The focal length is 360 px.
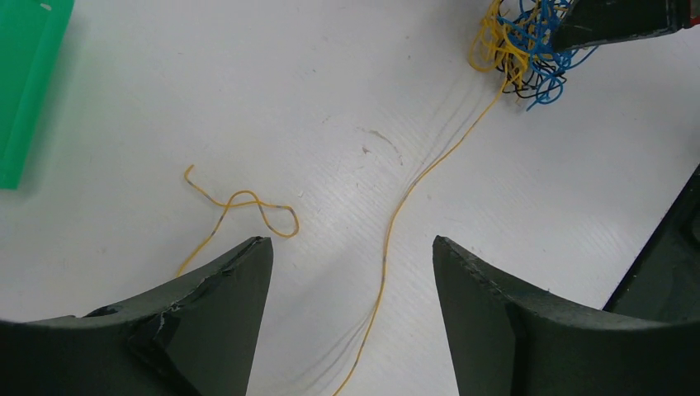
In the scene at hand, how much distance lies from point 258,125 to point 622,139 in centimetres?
31.5

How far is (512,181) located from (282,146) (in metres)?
0.182

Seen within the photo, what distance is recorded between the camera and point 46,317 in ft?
0.677

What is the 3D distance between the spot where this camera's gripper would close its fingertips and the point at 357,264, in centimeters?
10.5

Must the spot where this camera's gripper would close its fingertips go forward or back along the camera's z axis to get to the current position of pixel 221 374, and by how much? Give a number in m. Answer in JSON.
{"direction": "back", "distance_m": 0.053}

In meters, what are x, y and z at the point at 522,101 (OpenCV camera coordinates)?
(0.141, -0.084, 0.298)

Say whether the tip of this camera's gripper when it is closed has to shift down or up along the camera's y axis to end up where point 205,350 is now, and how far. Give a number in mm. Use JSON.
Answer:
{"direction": "down", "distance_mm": 18}

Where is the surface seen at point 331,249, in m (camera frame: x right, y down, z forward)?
(-0.016, 0.033, 0.248)

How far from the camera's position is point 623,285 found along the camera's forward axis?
30.3 cm

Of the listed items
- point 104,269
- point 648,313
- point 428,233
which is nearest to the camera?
point 104,269

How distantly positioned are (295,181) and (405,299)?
11.5 centimetres

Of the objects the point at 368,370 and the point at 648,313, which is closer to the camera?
the point at 368,370

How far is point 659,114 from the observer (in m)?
0.331

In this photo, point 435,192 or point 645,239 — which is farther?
point 645,239

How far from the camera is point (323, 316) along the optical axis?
242 mm

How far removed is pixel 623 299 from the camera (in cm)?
30.1

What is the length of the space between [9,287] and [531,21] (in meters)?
0.398

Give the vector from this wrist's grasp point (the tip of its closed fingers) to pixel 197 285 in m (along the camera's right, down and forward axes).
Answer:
(-0.039, 0.003, -0.059)

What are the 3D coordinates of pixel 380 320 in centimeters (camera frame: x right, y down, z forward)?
(1.7, 8.3, 25.0)

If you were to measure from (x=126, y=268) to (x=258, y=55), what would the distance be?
16.5 centimetres

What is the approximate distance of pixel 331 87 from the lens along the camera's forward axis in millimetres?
262

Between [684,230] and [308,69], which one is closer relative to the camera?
[308,69]

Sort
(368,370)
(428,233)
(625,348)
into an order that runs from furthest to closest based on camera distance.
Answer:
(428,233), (368,370), (625,348)

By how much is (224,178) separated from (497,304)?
200 millimetres

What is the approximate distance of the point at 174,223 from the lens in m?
0.228

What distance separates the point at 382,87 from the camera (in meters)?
0.271

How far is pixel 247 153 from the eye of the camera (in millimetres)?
243
